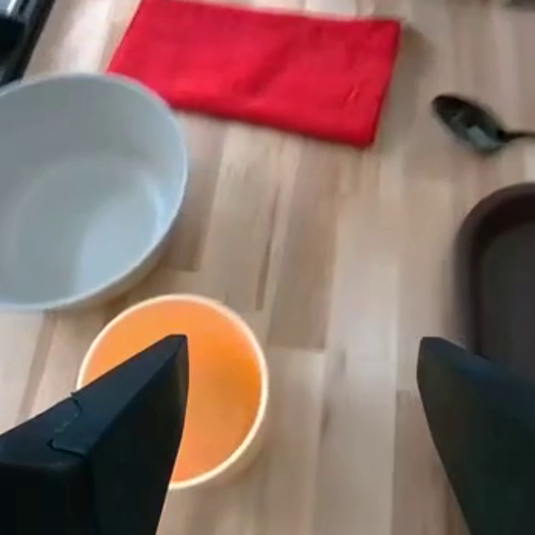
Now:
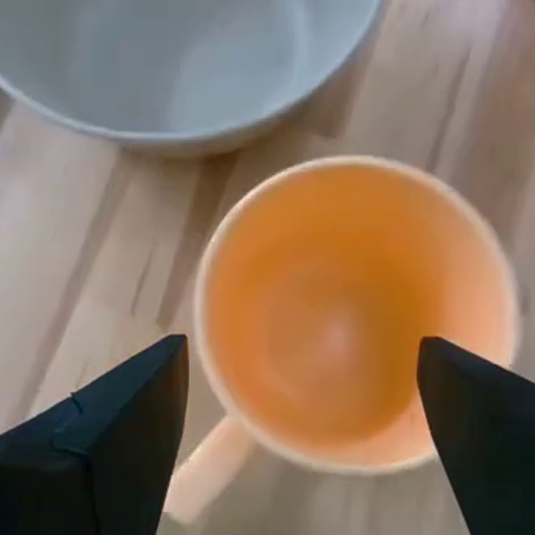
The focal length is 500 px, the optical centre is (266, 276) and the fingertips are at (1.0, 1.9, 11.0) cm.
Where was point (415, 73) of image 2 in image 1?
[244, 212]
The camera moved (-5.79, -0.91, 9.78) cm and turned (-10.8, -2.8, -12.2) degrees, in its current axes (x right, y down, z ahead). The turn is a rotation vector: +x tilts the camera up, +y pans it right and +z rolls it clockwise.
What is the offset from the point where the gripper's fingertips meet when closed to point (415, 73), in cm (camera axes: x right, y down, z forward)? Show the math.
In image 1: (244, 212)
Lens distortion: small
Corrected for the turn = (244, 212) rotated by (10.8, 2.8, 12.2) degrees = (293, 113)
Parallax in x = 293 - 415 = -122 px
Pixels from centre = 293 - 266 = 27 px
Depth = (focal length * move right - pixels from centre * move ahead) / parallax = (500 * (-5.79) - 27 * 9.78) / (-122) = (-2895 - 264.06) / (-122) = -3159.06 / (-122) = 25.9 cm
Right of the camera = (x - centre x) * depth / focal length = (415 - 266) * 25.9 / 500 = 7.7 cm
Down from the camera = (y - centre y) * depth / focal length = (73 - 276) * 25.9 / 500 = -10.5 cm
Offset = (right, down, depth) - fingertips = (7.7, -10.5, 25.9) - (1.0, 1.9, 11.0) = (6.7, -12.4, 14.9) cm
Would the fingertips close on that exact spot? no
